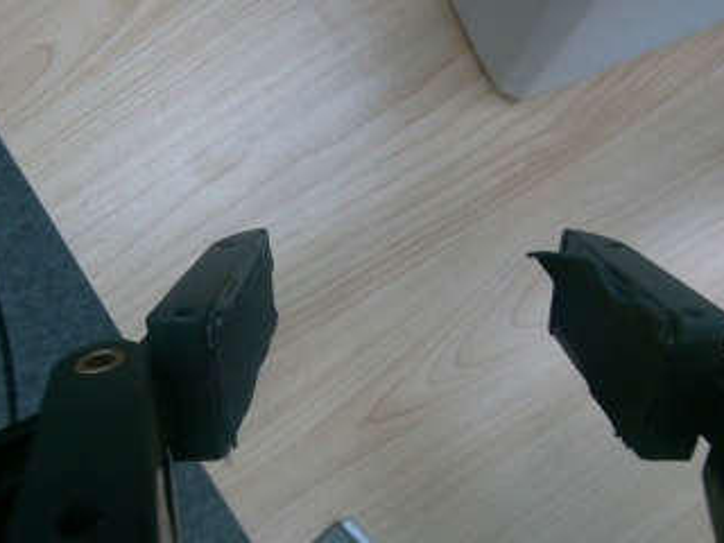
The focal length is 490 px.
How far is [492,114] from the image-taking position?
22.3cm

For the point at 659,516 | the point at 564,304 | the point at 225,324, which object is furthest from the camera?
the point at 659,516

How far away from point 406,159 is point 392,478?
0.462 feet

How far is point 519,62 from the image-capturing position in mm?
188

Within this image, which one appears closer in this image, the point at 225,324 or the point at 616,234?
the point at 225,324

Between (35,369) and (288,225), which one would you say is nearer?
(288,225)

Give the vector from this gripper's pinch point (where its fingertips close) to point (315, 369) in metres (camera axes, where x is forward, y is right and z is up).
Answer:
(0.105, -0.034, -0.041)

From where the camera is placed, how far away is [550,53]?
0.574 ft

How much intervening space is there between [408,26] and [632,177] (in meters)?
0.124

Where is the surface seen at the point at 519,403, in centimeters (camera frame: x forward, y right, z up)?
(21.2, 6.9, -5.8)

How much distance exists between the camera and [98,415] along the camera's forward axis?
0.063m

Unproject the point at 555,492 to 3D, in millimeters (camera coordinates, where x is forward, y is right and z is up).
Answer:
(209, 84, -96)

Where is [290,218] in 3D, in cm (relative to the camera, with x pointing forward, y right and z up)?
(22.2, -3.2, 2.4)

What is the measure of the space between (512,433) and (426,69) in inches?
6.63

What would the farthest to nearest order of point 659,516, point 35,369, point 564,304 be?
1. point 35,369
2. point 659,516
3. point 564,304

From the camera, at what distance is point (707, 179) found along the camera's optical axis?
21.7 centimetres

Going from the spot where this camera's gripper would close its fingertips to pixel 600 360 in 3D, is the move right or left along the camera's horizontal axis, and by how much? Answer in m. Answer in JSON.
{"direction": "right", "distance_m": 0.030}

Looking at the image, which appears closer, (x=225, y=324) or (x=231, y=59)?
(x=225, y=324)

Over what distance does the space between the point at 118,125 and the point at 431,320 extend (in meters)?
0.168

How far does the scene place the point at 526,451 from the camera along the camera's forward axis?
211 millimetres

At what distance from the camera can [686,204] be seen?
8.53 inches

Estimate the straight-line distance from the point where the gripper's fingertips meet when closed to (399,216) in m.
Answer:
0.113

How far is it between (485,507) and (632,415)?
0.154m

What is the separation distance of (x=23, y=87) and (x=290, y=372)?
0.593 feet

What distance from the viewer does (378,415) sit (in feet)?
0.702

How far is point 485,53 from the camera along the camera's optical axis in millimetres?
210

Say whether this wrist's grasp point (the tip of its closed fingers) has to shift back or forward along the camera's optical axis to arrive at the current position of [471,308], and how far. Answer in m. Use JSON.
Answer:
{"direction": "forward", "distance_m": 0.105}
